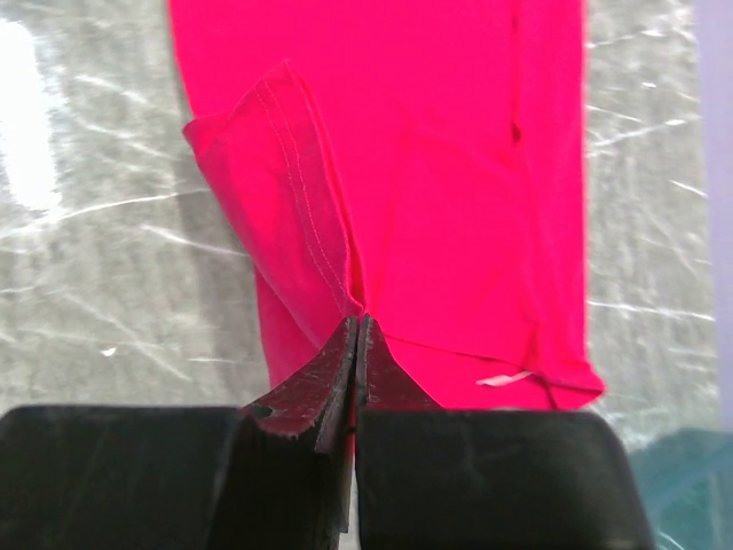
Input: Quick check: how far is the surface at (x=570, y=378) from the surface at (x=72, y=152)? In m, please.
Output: 0.435 meters
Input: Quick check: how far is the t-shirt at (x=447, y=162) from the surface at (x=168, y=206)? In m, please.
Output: 0.220 meters
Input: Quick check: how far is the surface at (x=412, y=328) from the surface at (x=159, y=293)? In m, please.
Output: 0.190 meters
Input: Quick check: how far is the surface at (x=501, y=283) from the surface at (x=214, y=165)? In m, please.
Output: 0.261 meters
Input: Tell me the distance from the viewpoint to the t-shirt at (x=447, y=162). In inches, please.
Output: 14.9 inches
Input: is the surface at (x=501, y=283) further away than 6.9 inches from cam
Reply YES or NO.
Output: YES
